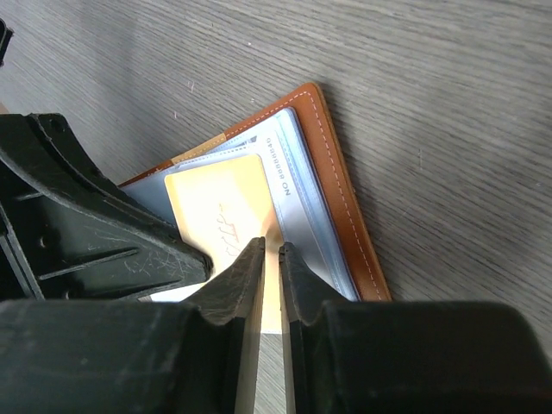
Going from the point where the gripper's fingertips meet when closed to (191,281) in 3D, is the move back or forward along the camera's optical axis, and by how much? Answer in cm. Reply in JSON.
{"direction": "forward", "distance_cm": 2.1}

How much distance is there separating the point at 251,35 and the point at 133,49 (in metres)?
0.097

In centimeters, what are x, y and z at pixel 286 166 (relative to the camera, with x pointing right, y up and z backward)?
(0.4, 1.6, -13.4)

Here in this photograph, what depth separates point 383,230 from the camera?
0.127m

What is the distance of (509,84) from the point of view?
0.302ft

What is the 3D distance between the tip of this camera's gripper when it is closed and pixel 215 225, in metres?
0.032

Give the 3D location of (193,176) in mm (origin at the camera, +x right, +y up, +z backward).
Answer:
(-39, 14, -159)

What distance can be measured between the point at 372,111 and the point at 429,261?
0.186ft

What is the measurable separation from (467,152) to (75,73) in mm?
278

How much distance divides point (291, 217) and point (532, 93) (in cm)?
8.8

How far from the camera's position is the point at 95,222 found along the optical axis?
163 millimetres

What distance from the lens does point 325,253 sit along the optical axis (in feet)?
0.442

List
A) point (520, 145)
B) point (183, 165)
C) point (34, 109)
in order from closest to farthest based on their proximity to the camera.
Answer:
point (520, 145), point (183, 165), point (34, 109)

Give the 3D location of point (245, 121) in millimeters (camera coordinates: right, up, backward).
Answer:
(-15, 39, -154)

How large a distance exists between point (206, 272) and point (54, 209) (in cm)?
7.9

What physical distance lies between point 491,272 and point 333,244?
0.174 ft

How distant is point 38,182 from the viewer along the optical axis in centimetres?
14.9

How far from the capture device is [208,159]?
154 millimetres

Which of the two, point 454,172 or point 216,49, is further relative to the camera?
point 216,49

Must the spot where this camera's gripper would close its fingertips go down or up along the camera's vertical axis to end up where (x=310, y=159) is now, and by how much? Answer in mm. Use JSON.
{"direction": "up", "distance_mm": 36}

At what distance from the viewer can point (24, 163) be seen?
0.490 feet

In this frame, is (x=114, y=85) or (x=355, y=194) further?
(x=114, y=85)

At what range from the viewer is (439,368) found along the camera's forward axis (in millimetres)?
31

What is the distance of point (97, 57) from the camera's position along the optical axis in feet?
0.758

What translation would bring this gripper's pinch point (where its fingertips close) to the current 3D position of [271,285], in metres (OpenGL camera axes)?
(0.000, -0.019, -0.009)

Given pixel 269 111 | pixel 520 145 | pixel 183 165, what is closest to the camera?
pixel 520 145

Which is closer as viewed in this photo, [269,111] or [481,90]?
[481,90]
